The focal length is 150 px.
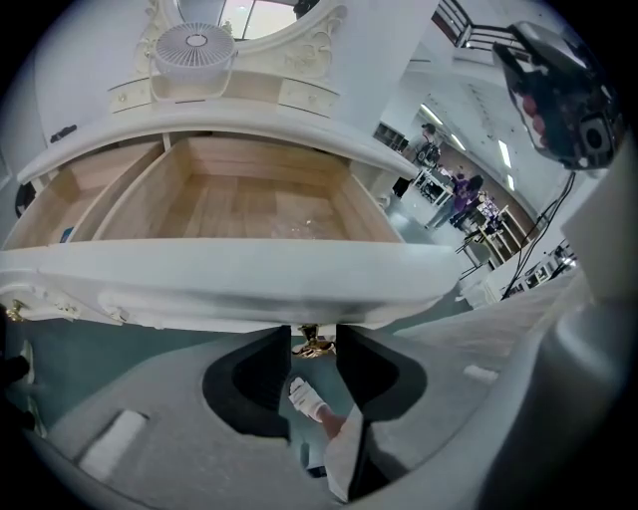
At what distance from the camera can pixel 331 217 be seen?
0.28 meters

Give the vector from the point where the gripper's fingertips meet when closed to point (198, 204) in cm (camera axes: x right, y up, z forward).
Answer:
(-19.6, 13.0, 8.7)

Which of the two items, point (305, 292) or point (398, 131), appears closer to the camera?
point (305, 292)

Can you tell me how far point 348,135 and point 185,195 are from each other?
28.0cm

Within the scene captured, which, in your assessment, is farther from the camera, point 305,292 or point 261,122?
point 261,122

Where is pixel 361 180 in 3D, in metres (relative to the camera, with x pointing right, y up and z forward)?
(0.098, 0.161, 0.309)

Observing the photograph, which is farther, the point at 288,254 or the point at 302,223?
the point at 302,223

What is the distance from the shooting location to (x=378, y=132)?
279.0 cm

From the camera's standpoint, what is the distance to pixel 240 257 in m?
0.08

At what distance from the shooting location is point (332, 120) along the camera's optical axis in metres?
0.38

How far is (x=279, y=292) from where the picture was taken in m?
0.08

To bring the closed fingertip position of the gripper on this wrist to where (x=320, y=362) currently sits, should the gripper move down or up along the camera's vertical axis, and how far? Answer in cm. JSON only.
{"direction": "down", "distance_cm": 47.9}

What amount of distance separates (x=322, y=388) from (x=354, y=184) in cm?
81.5

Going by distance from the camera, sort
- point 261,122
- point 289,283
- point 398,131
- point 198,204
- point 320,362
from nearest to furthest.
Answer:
point 289,283, point 261,122, point 198,204, point 320,362, point 398,131

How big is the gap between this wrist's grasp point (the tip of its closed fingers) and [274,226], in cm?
16.4

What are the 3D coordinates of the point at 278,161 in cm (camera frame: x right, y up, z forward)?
(-7.7, 18.3, 26.9)

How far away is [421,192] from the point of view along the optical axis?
14.183 feet

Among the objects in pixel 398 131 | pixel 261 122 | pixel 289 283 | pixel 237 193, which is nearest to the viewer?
pixel 289 283

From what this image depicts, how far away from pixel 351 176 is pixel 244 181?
205 millimetres

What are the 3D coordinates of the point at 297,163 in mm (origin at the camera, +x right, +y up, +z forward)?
(-41, 184, 281)

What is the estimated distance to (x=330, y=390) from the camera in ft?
1.84

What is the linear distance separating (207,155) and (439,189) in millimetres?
5889

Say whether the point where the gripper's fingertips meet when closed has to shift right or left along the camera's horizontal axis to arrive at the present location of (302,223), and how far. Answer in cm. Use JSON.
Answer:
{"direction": "left", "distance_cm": 3.3}

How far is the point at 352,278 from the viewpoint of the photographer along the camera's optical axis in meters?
0.09

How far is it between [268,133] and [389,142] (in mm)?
4197

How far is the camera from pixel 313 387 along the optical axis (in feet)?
1.81

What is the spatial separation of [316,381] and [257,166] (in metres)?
0.84
